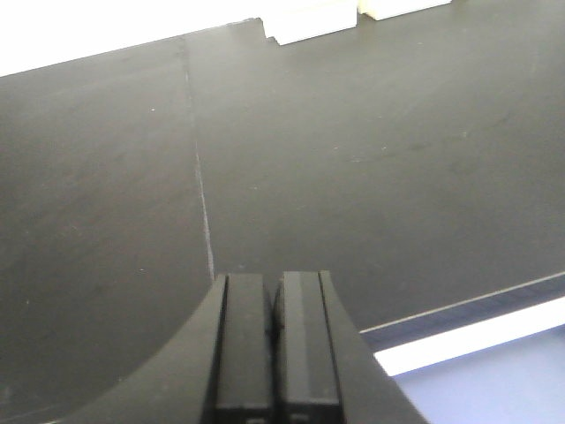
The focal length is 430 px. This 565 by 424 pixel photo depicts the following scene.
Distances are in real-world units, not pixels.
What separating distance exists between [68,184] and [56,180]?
0.021m

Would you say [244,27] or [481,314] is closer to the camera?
[481,314]

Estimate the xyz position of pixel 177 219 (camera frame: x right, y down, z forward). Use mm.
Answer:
(-82, 24, 377)

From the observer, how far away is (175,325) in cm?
28.6

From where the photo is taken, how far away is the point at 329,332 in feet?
0.294

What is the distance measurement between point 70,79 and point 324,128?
0.499 meters

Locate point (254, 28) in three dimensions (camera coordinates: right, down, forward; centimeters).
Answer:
(-3.1, -29.3, 78.3)

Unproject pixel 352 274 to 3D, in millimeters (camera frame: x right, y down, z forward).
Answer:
(54, 55, 293)

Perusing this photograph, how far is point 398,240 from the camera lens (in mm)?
311

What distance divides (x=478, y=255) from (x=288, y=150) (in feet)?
0.680

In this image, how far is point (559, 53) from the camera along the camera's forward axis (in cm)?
49.8

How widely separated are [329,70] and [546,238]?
14.31 inches

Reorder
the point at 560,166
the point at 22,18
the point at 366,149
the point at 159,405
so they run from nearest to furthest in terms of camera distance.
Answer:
the point at 159,405, the point at 560,166, the point at 366,149, the point at 22,18

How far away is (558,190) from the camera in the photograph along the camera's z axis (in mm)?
322

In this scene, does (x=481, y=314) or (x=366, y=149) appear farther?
(x=366, y=149)

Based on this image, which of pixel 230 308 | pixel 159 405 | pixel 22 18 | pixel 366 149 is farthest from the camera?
pixel 22 18

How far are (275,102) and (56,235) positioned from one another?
284 mm

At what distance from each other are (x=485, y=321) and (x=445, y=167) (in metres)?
0.140

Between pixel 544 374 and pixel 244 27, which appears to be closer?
pixel 244 27

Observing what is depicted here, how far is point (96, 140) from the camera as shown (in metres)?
0.537

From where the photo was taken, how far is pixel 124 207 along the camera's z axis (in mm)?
406

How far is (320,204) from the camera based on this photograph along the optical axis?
1.176ft

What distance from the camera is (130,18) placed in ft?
2.728
